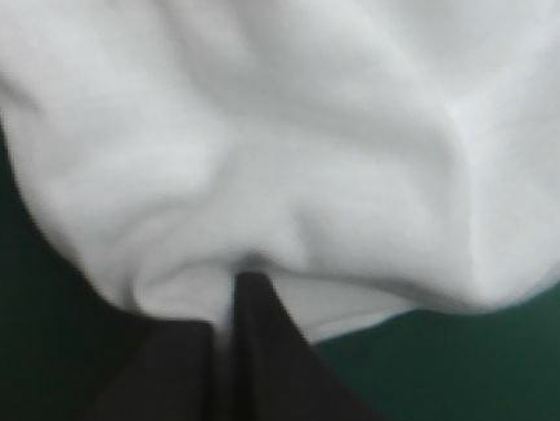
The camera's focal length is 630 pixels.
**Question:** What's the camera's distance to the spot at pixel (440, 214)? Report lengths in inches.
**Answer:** The z-distance from the camera to the spot at pixel (440, 214) is 4.5 in.

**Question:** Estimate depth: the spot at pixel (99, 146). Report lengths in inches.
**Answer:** The spot at pixel (99, 146) appears at a camera distance of 3.8 in.

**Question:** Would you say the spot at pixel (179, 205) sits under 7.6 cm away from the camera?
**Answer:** No.

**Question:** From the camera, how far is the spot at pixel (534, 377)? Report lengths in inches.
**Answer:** Looking through the camera, the spot at pixel (534, 377) is about 5.7 in away.

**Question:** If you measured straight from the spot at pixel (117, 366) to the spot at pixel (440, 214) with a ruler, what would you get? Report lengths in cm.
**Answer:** A straight line from the spot at pixel (117, 366) to the spot at pixel (440, 214) would be 6.4 cm long.

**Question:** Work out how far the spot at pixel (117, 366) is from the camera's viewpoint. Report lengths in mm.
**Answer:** The range from the camera to the spot at pixel (117, 366) is 118 mm.

